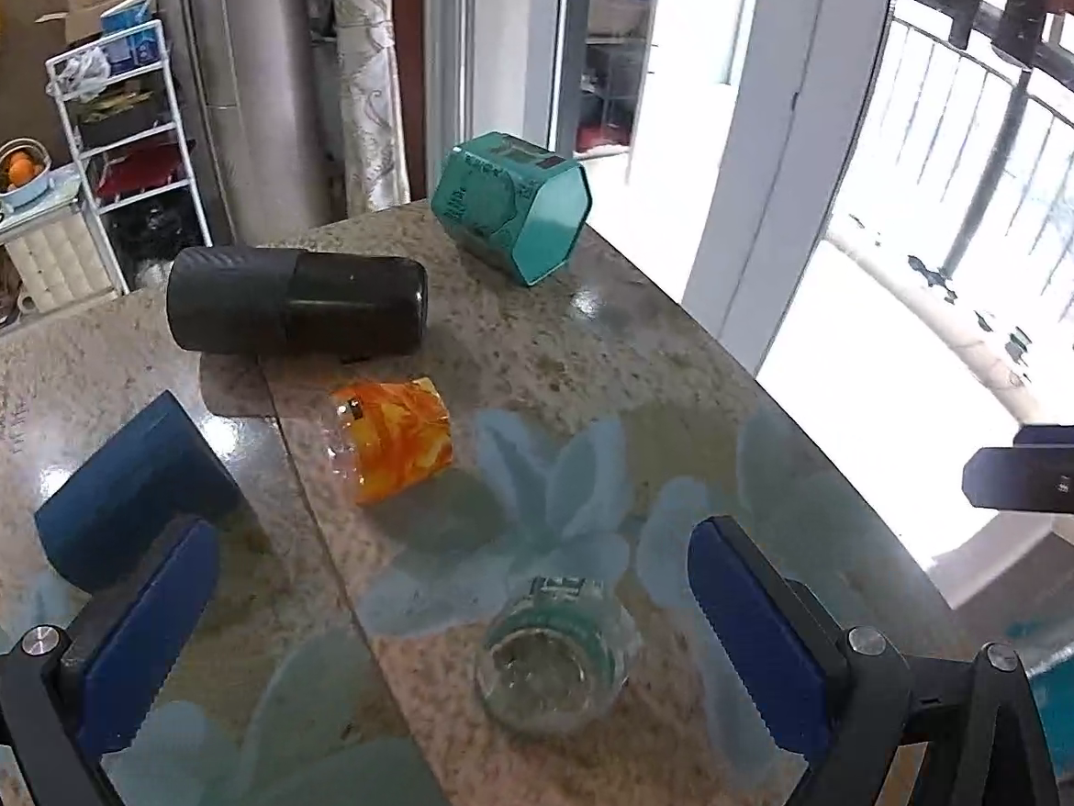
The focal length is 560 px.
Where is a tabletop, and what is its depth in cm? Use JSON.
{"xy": [566, 355], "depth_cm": 40.0}
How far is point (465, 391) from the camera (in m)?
0.375
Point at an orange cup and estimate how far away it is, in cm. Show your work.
Pixel: (397, 440)
Edges: (362, 380), (414, 485)
Apparent span = √((414 - 362)² + (485 - 380)²) = 117 px
Actual span ≈ 6.2 cm
Depth = focal length × actual span / apparent span = 560 × 6.2 / 117 = 29.7 cm
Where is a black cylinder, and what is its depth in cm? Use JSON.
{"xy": [300, 305], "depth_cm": 34.4}
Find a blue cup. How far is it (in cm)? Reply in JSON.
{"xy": [135, 488], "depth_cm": 24.7}
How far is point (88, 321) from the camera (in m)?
0.422
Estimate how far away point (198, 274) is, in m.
0.341
